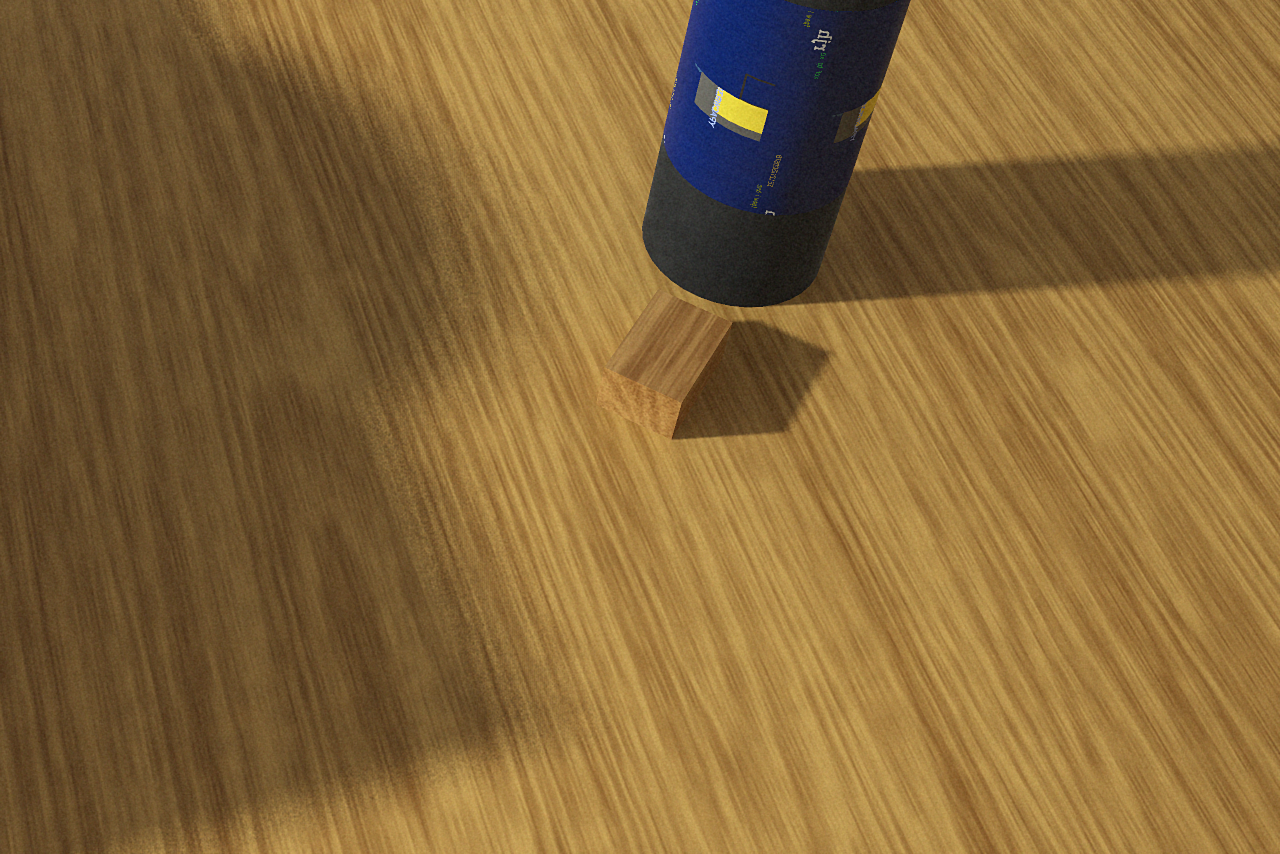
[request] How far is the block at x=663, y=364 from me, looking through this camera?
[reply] 0.530 meters
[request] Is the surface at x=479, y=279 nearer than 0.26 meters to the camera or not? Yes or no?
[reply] no
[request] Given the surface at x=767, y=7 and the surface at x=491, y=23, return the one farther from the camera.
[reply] the surface at x=491, y=23
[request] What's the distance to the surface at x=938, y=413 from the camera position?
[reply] 0.559 meters
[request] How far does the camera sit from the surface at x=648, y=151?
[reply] 0.616 meters
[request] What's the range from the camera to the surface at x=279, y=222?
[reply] 0.565 meters
